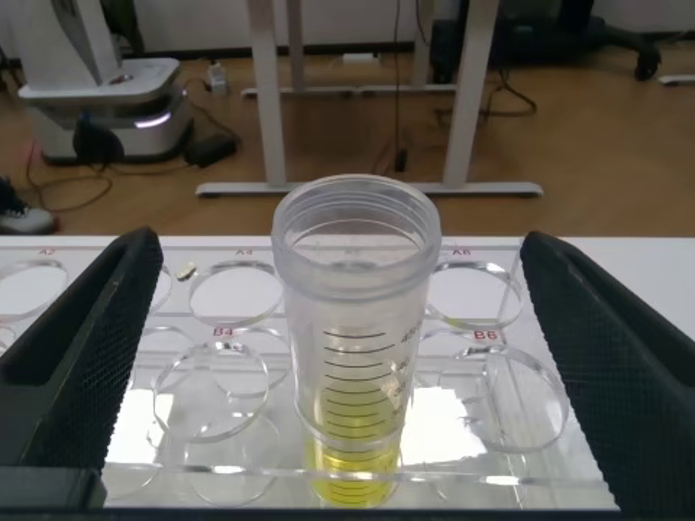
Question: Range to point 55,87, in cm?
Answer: Roughly 169.7 centimeters.

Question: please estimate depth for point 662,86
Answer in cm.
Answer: That's 241.3 centimeters.

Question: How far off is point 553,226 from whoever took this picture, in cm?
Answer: The camera is 152.2 centimeters from point 553,226.

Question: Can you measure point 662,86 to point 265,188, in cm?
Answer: About 206.3 centimeters, straight-line.

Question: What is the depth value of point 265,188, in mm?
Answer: I'd say 1624 millimeters.

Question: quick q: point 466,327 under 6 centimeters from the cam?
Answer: nope

